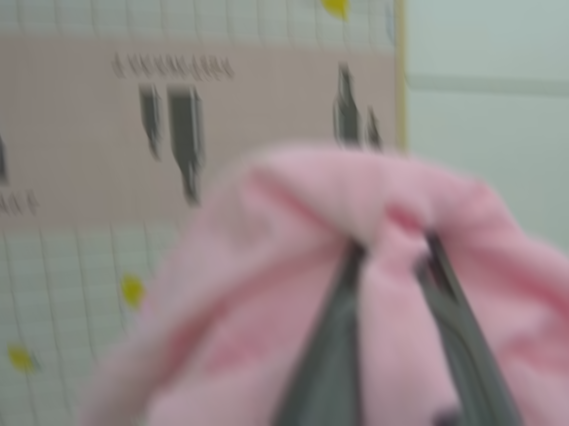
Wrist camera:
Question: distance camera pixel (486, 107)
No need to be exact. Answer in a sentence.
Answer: The z-distance from the camera to pixel (486, 107) is 925 mm.

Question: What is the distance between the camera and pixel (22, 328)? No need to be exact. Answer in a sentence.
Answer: Pixel (22, 328) lies at roughly 724 mm from the camera.

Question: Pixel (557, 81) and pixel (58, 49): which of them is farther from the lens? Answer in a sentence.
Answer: Of pixel (557, 81) and pixel (58, 49), the more remote from the camera is pixel (557, 81).

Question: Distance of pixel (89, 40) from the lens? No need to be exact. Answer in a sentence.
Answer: Pixel (89, 40) lies at roughly 676 mm from the camera.

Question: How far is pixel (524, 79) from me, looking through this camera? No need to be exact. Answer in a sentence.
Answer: Pixel (524, 79) is at a depth of 944 mm.

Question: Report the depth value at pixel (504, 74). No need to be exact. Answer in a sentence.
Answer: In camera coordinates, pixel (504, 74) has a depth of 932 mm.

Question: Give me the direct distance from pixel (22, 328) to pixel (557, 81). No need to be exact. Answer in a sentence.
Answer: Pixel (22, 328) and pixel (557, 81) sit about 1244 mm from each other.

